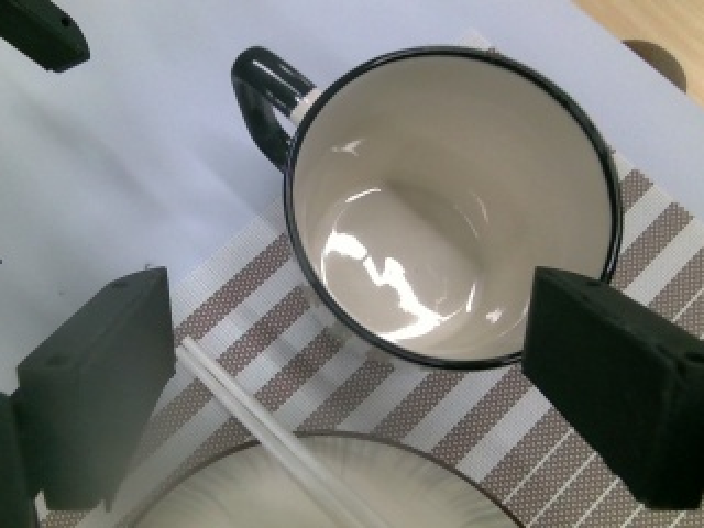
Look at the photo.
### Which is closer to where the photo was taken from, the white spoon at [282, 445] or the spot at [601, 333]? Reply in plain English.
From the camera's viewpoint, the closer of the white spoon at [282, 445] and the spot at [601, 333] is the spot at [601, 333].

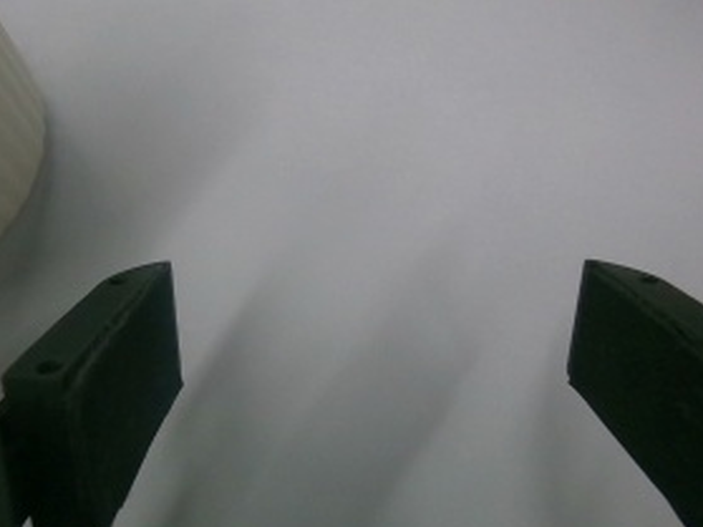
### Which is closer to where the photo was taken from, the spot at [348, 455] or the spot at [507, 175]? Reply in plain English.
From the camera's viewpoint, the closer of the spot at [348, 455] and the spot at [507, 175] is the spot at [348, 455].

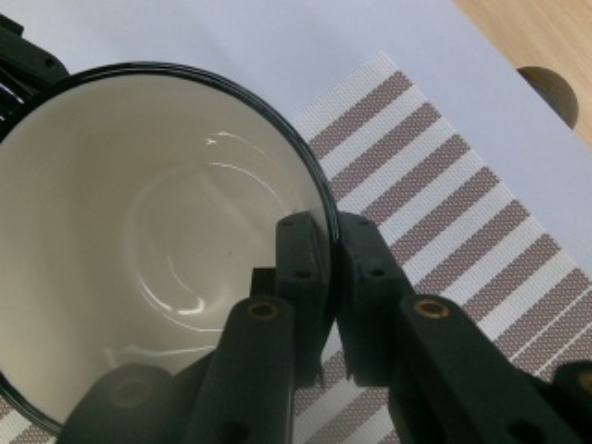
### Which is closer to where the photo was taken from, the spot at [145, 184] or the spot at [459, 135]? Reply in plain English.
From the camera's viewpoint, the closer of the spot at [145, 184] and the spot at [459, 135] is the spot at [145, 184].

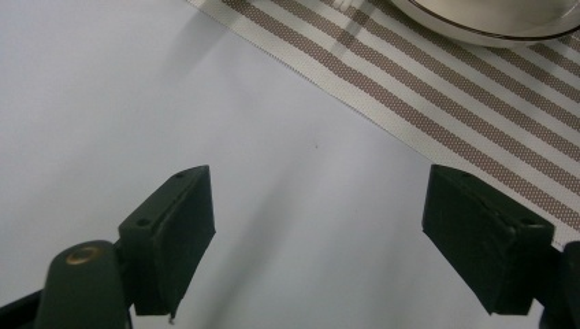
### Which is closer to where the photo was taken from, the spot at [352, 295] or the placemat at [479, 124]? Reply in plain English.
From the camera's viewpoint, the closer of the spot at [352, 295] and the placemat at [479, 124] is the spot at [352, 295].

